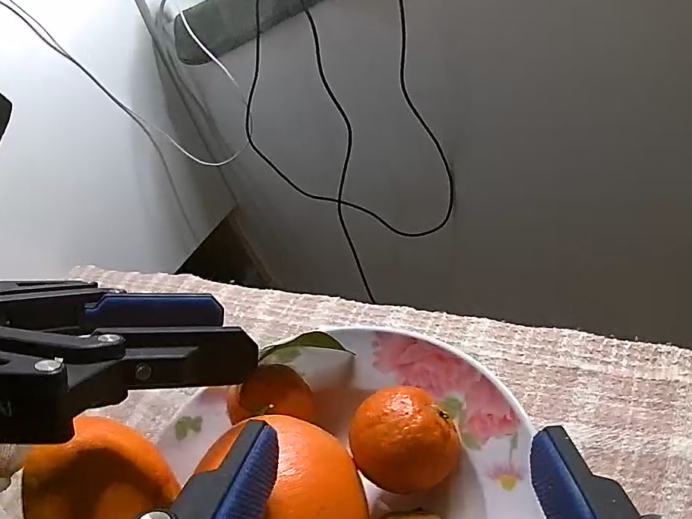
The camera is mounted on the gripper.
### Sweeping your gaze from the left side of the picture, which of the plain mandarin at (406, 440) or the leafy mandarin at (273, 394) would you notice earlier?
the leafy mandarin

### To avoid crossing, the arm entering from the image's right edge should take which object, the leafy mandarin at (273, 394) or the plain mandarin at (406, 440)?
the plain mandarin

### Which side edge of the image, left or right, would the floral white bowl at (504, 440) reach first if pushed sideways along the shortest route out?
right

